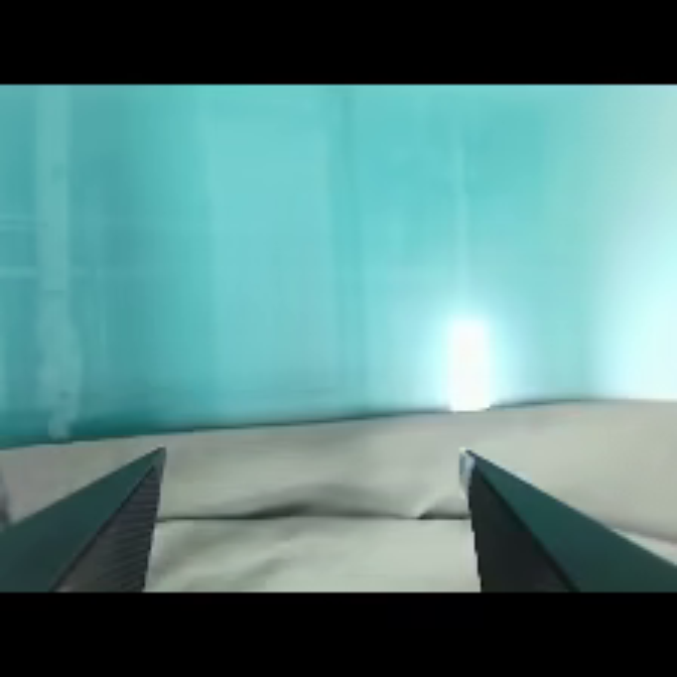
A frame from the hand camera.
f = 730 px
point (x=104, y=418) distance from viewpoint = 0.24 m.
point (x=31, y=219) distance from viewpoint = 0.23 m.
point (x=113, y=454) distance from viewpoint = 0.24 m.
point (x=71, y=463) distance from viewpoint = 0.23 m.
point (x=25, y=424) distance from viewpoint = 0.23 m.
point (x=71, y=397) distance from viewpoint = 0.23 m.
